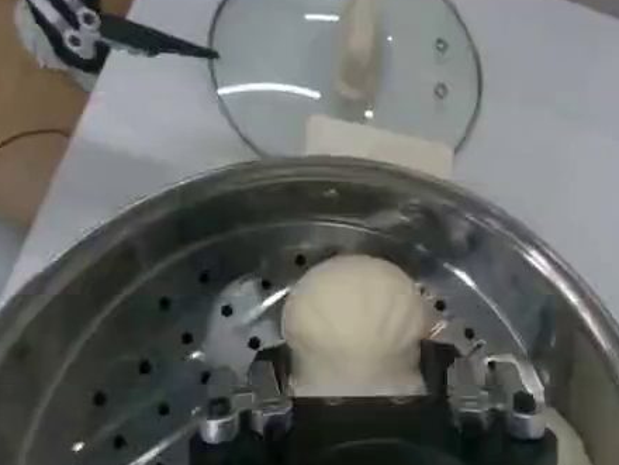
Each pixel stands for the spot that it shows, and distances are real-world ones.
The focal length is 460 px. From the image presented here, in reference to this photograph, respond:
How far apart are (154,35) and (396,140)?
0.181 metres

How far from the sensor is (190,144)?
1.467 feet

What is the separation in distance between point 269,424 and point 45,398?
0.494ft

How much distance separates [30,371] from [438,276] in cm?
20.4

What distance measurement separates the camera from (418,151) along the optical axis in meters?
0.229

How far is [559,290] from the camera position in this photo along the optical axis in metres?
0.192

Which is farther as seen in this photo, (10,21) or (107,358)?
(10,21)

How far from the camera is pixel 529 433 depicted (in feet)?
0.380

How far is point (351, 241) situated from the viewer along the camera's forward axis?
261mm

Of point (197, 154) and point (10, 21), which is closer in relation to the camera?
point (197, 154)

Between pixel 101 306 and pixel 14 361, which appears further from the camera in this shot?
pixel 101 306

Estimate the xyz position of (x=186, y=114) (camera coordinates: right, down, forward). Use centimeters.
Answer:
(-11.9, -11.4, 45.7)

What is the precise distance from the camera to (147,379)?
23.7cm

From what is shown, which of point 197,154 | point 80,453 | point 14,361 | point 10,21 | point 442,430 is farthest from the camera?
point 10,21

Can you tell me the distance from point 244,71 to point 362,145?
296 millimetres

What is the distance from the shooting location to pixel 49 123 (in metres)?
1.186

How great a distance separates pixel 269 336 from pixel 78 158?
29.3cm

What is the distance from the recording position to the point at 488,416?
121mm

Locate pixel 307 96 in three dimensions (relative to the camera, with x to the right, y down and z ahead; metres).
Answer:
(-0.001, -0.139, 0.475)

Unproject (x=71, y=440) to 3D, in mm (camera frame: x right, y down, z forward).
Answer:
(-114, 100, 222)

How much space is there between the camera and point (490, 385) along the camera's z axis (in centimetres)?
13.4

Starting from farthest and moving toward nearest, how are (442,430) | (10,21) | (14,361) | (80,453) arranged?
(10,21) → (80,453) → (14,361) → (442,430)

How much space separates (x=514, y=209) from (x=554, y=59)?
205mm
